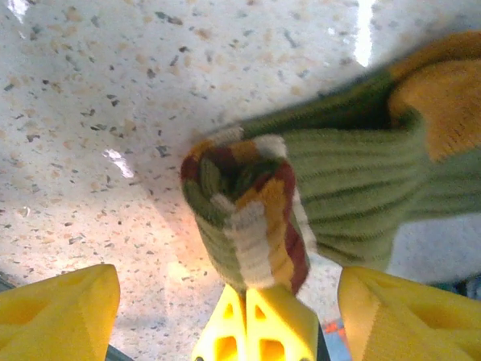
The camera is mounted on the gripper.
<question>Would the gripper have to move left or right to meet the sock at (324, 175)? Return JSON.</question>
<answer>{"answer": "right"}</answer>
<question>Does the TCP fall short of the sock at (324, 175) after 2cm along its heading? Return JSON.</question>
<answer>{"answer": true}</answer>
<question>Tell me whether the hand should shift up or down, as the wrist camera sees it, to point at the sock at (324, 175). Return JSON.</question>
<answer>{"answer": "up"}</answer>
